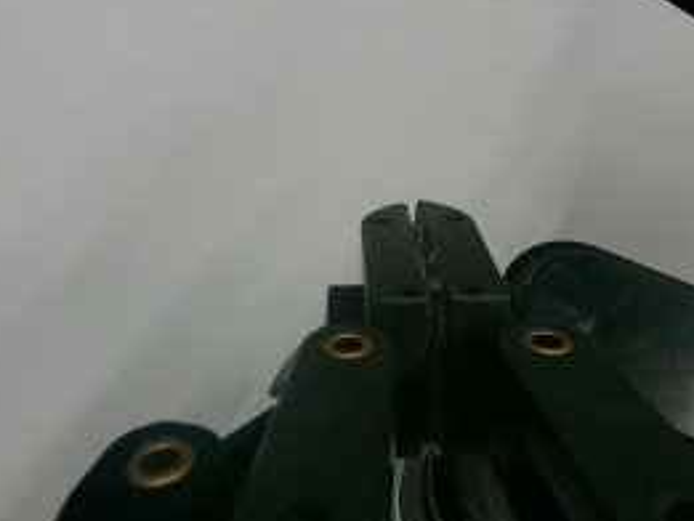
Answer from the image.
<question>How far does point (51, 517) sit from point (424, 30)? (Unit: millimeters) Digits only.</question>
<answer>264</answer>
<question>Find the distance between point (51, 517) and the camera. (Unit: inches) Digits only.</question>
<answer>6.2</answer>
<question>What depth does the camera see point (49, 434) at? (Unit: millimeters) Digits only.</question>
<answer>166</answer>
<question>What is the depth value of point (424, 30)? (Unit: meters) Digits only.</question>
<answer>0.299</answer>
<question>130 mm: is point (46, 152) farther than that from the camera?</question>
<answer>Yep.</answer>
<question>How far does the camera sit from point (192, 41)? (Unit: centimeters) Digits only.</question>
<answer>25.2</answer>
